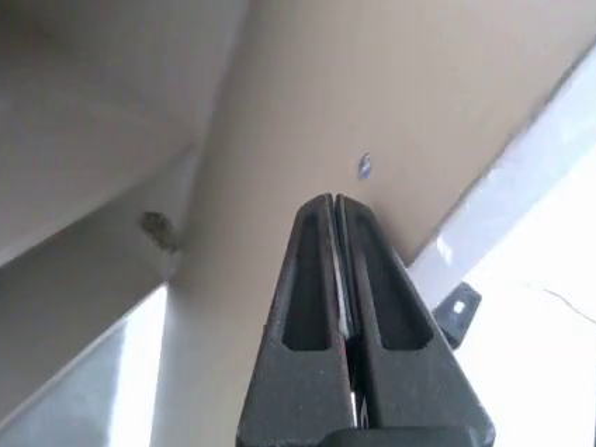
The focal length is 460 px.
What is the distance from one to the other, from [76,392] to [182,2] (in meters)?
0.57

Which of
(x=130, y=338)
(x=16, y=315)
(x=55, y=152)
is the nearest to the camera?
(x=55, y=152)

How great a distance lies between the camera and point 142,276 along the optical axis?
0.69 meters

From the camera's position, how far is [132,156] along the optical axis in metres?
0.45

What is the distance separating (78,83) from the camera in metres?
0.51

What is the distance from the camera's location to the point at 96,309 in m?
0.62

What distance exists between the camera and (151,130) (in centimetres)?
50.3

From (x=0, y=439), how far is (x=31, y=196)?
0.45 metres

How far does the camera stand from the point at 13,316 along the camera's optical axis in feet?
1.90

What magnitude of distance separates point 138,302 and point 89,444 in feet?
0.71

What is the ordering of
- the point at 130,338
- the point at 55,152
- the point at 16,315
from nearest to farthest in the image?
the point at 55,152
the point at 16,315
the point at 130,338

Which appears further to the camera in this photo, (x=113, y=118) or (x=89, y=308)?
(x=89, y=308)

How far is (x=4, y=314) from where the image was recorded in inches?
22.69

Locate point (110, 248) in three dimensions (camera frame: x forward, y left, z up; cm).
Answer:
(69.4, 28.5, -3.8)

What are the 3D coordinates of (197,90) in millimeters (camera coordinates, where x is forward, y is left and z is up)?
(499, 109, 144)

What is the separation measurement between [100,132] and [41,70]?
11.5cm

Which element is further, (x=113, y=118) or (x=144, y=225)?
(x=144, y=225)

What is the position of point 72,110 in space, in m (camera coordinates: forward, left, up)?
(0.466, 0.229, 0.115)

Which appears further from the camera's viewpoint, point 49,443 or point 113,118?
point 49,443

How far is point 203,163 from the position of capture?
53.4cm

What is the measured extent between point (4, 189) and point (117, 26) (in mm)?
246

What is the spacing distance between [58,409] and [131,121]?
0.45m

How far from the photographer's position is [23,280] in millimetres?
613
